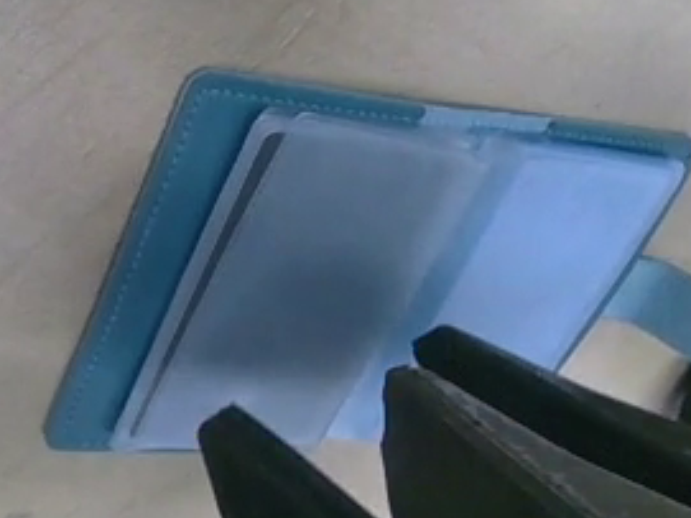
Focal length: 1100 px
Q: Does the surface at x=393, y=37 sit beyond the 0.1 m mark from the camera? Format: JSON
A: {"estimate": true}
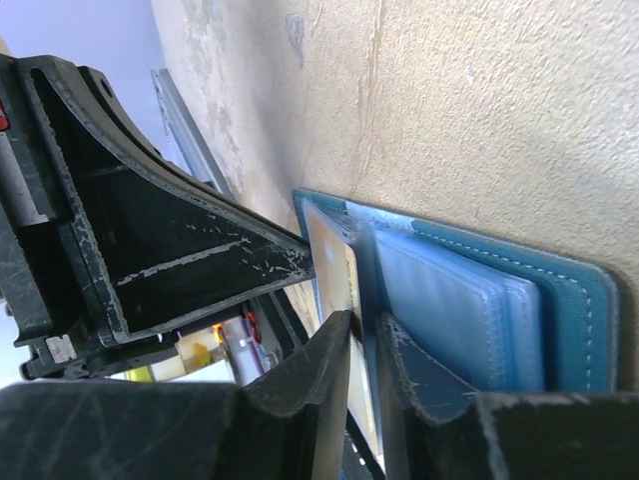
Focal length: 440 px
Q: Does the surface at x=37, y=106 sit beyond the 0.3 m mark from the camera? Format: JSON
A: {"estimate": false}
